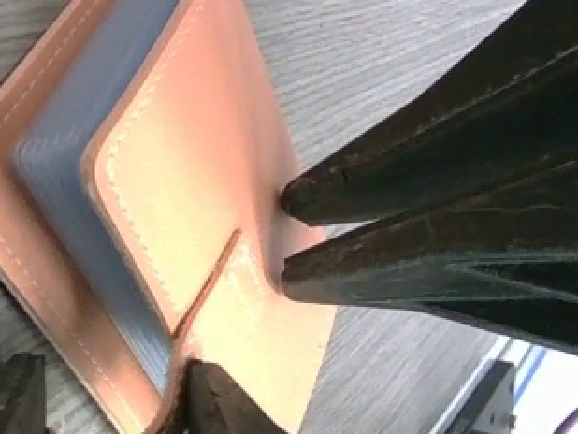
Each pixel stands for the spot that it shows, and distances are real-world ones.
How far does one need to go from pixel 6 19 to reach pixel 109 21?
2.3 cm

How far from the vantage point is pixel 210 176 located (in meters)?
0.15

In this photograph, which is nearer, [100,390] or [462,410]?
[100,390]

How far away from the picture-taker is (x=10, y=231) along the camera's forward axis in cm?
13.4

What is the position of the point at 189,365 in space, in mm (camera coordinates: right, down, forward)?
(-17, 26, 138)

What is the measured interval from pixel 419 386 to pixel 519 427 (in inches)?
7.82

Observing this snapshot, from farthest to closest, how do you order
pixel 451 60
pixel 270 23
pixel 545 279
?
pixel 451 60 → pixel 270 23 → pixel 545 279

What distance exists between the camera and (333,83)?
26.0cm

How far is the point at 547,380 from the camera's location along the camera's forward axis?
0.60 meters

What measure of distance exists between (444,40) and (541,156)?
20.1cm

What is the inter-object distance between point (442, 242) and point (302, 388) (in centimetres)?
6.0

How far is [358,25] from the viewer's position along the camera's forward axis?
0.889 ft

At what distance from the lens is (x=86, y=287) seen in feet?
0.49

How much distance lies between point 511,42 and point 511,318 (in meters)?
0.06

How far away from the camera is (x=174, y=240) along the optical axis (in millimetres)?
138

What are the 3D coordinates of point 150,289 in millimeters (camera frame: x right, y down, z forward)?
(-23, 12, 134)

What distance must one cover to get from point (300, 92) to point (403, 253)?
3.86 inches

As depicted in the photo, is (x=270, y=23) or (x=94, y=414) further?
(x=270, y=23)

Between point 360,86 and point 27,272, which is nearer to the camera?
point 27,272

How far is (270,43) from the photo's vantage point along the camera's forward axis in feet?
0.72

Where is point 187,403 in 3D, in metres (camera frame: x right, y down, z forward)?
(-0.017, 0.031, 0.131)

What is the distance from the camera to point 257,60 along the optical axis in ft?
0.56

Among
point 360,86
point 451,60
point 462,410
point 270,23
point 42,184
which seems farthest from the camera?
point 462,410
